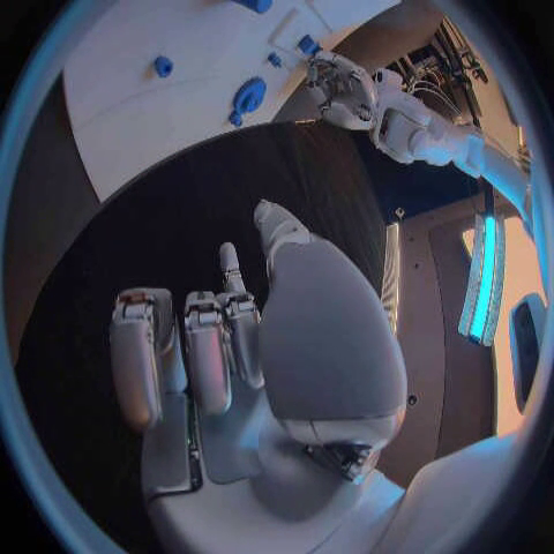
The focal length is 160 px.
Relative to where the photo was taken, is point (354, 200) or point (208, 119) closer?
point (208, 119)

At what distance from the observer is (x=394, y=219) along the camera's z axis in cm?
225.2

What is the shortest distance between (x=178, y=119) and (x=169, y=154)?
0.056 meters

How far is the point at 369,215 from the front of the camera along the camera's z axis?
5.521ft

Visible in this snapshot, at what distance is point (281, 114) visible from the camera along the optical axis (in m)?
0.327

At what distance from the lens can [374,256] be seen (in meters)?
1.551

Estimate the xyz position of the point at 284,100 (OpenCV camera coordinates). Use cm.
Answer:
(2.7, -32.4, 27.3)

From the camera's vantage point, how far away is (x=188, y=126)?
161 mm

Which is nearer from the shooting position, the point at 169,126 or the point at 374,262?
the point at 169,126

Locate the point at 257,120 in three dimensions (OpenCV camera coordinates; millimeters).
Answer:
(-34, -280, 284)

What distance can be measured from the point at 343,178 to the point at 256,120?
1.391 metres

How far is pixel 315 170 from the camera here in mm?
1027

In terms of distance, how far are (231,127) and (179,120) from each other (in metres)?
0.130

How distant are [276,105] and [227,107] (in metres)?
0.149

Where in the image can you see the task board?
[174,81]

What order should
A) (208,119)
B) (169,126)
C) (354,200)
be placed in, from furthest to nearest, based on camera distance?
(354,200), (208,119), (169,126)

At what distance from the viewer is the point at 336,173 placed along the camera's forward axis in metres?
1.264

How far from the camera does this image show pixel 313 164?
3.359 ft
